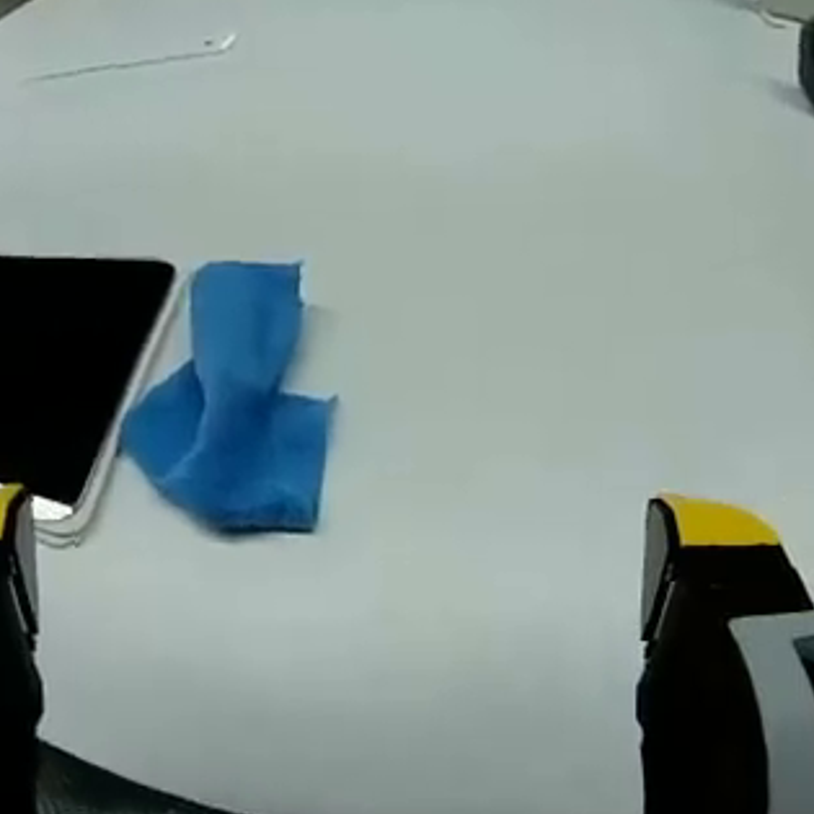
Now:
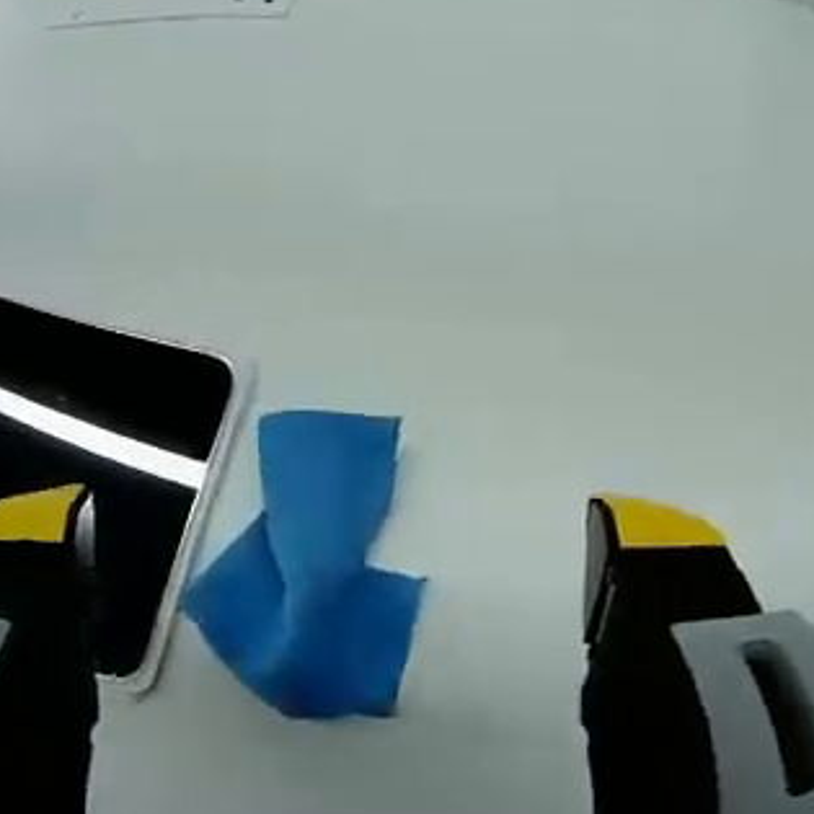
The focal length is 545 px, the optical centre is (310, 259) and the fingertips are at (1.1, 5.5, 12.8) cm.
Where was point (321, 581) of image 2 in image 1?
[236, 399]
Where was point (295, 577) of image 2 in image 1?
[213, 397]
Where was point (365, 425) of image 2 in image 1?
[273, 270]
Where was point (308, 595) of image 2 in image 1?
[224, 411]
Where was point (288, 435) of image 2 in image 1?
[209, 282]
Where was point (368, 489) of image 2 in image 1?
[276, 319]
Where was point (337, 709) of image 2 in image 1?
[257, 520]
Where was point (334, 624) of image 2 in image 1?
[251, 439]
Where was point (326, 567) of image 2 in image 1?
[240, 378]
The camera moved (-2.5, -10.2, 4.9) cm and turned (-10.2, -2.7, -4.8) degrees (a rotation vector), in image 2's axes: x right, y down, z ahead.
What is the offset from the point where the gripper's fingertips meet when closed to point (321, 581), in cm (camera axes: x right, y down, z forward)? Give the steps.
Same point in image 1: (236, 399)
Lens distortion: too large to triangulate
Depth by eye ≈ 16.9 cm
Right of the camera ≈ 0.4 cm
Down from the camera ≈ 11.4 cm
Offset = (right, down, depth) - fingertips = (0.4, 11.4, 16.9) - (1.1, 5.5, 12.8) = (-0.7, 5.9, 4.1) cm
Between the fingers? no
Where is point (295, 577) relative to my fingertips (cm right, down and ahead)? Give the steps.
Same point in image 1: (213, 397)
Lens distortion: too large to triangulate
Depth by eye ≈ 16.9 cm
Right of the camera ≈ -0.5 cm
Down from the camera ≈ 11.2 cm
Offset = (right, down, depth) - fingertips = (-0.5, 11.2, 16.9) - (1.1, 5.5, 12.8) = (-1.6, 5.7, 4.1) cm
Between the fingers? no
